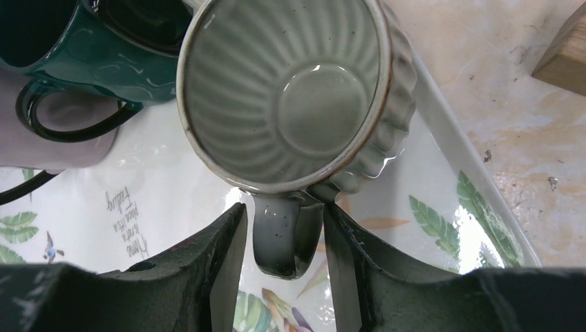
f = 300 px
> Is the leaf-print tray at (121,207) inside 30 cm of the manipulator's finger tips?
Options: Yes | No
Yes
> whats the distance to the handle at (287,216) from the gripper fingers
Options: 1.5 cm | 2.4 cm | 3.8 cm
3.8 cm
